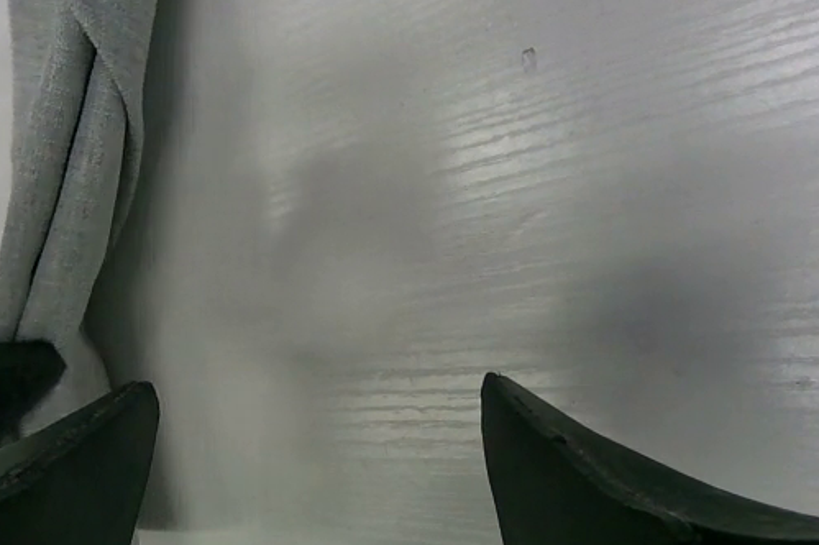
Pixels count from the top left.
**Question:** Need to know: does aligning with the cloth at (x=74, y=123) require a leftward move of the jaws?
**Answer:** Yes

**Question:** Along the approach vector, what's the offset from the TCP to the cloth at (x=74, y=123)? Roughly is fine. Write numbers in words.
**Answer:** Nine centimetres

